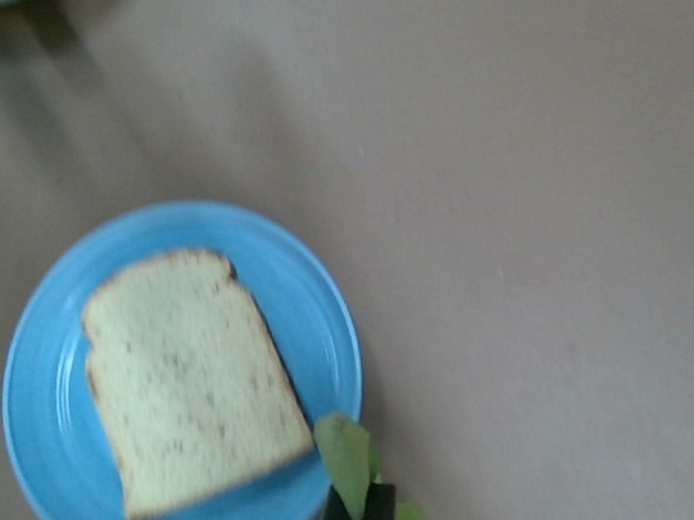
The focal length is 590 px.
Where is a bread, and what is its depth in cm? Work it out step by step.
Location: (188, 380)
Edges: (133, 263), (224, 489)
Size in the image = sqrt((224 - 133)^2 + (489 - 263)^2) = 244 px
True size: about 13.6 cm
Distance from the camera = focal length * true size / size in the image = 590 * 13.6 / 244 = 32.9 cm
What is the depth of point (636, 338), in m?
0.320
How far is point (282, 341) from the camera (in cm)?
32.9
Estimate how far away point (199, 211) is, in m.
0.326
